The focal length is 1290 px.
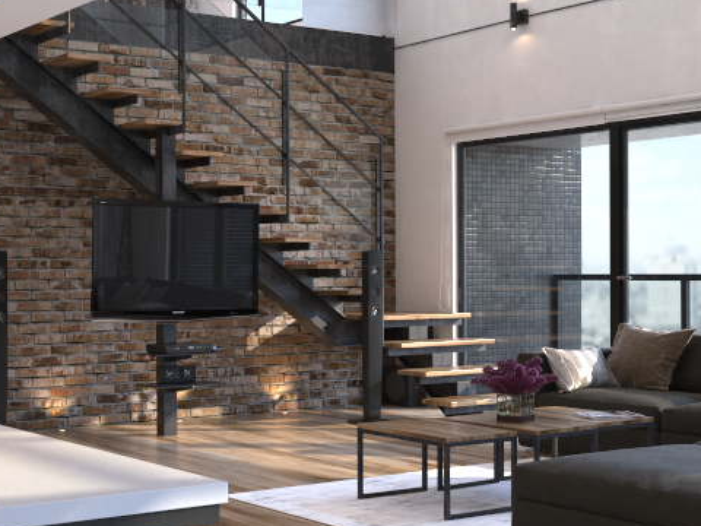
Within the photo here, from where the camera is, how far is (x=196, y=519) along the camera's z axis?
2.16 meters

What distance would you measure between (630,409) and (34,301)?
13.3 ft

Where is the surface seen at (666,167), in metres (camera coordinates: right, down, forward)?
(2.03, -0.61, 8.41)

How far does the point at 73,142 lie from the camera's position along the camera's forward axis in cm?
884

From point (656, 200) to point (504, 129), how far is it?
4.73 feet

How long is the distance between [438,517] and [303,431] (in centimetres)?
311

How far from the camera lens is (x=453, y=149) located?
392 inches

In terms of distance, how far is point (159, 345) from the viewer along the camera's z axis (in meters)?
8.10

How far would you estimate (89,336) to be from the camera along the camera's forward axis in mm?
8899

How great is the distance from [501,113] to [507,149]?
0.89 feet

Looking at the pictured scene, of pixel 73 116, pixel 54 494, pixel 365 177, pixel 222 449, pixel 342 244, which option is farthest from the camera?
pixel 342 244

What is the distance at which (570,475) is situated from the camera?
4594 mm

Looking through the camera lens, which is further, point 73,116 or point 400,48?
point 400,48

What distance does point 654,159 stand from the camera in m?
8.48

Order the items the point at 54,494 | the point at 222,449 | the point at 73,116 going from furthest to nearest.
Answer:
the point at 73,116 > the point at 222,449 > the point at 54,494

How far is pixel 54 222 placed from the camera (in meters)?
8.75

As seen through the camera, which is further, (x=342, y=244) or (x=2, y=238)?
(x=342, y=244)

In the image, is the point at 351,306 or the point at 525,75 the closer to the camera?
the point at 525,75

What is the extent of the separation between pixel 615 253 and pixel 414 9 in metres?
2.83

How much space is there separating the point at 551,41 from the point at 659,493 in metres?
5.38

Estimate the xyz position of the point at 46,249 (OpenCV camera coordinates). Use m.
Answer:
(-2.06, -0.09, 8.71)

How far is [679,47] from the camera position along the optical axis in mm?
8215

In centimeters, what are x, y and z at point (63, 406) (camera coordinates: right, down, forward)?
(-196, 98, 878)
